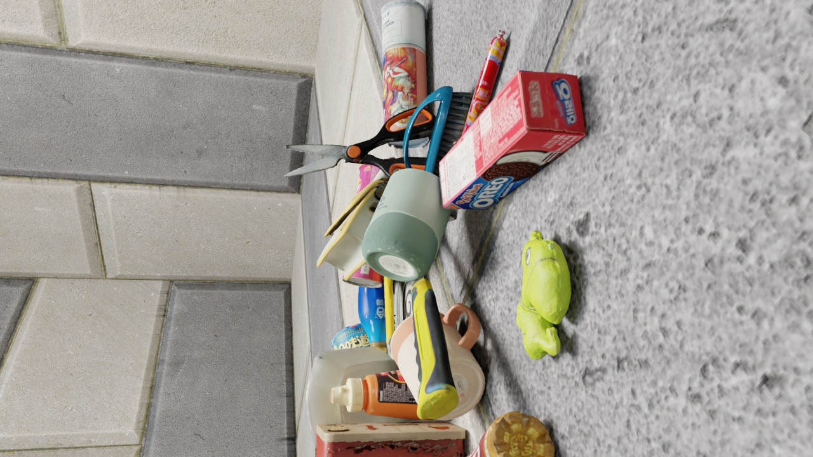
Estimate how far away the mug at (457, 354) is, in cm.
66.3
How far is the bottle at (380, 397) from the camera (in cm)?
72.8
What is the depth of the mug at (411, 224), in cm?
66.9
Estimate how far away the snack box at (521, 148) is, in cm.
55.2
